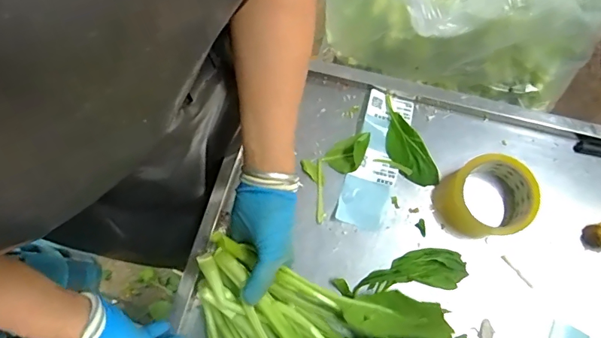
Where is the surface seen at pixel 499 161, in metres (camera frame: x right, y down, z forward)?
(0.235, -0.008, 0.509)

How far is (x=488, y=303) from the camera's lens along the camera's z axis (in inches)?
20.00

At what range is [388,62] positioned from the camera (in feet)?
2.284

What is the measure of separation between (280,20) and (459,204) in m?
0.311

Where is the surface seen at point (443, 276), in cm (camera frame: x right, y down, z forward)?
(17.0, 12.9, 51.2)

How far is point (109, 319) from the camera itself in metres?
0.386

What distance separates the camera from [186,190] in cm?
48.7

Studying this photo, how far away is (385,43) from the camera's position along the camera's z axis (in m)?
0.681

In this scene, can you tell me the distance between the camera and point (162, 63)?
0.244 meters

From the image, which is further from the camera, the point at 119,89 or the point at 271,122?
the point at 271,122

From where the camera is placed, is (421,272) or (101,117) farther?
(421,272)

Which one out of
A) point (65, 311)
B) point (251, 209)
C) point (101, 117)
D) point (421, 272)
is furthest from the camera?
point (421, 272)

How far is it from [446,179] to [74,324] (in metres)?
0.431

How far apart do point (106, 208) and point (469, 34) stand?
0.530 m

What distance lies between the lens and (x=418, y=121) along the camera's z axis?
1.899 ft

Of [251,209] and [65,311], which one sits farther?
[251,209]

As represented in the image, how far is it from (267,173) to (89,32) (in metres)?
0.265

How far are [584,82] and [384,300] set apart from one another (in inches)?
26.68

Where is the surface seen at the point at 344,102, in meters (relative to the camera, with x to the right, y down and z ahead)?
(0.060, -0.091, 0.593)

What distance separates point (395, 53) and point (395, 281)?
35.6 centimetres

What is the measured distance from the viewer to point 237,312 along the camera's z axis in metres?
0.446

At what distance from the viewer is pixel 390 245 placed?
1.750 feet

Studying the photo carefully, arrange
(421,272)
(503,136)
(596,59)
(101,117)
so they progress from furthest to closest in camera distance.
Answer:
(596,59) → (503,136) → (421,272) → (101,117)
